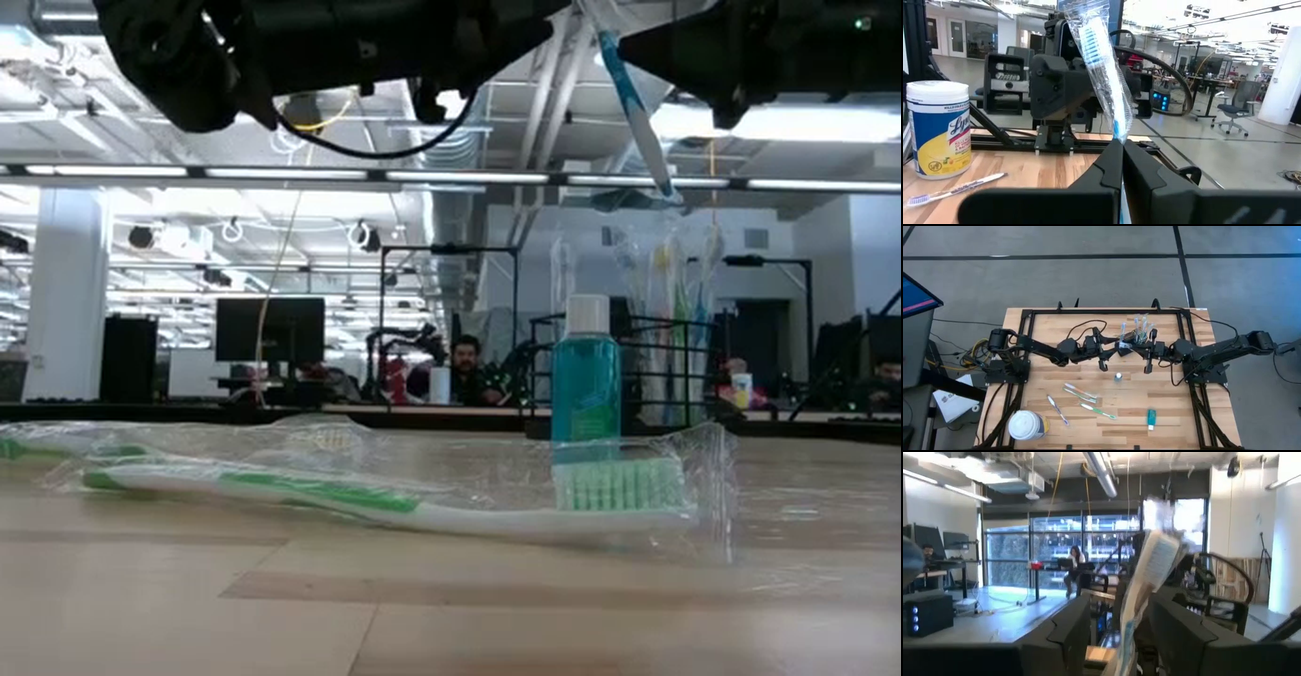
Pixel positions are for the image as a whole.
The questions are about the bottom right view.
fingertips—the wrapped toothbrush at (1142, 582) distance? Approximately 0.7 in.
